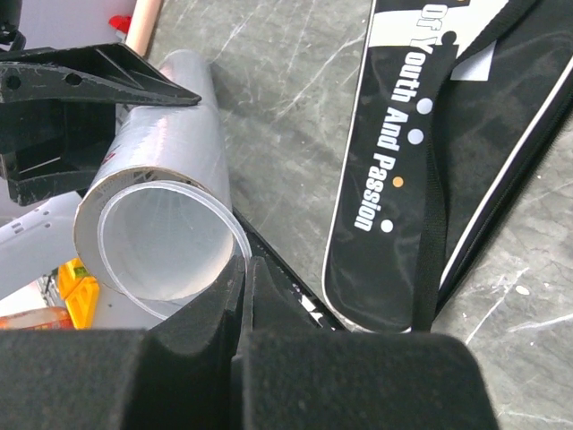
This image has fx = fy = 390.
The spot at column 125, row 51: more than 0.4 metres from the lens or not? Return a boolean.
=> False
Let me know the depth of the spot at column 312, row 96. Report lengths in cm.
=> 40.1 centimetres
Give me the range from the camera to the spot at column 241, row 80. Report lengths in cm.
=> 46.5 centimetres
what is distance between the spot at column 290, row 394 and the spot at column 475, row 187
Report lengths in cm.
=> 29.8 centimetres
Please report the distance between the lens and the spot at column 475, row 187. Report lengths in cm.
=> 29.2 centimetres
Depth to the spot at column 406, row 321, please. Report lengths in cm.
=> 32.3 centimetres
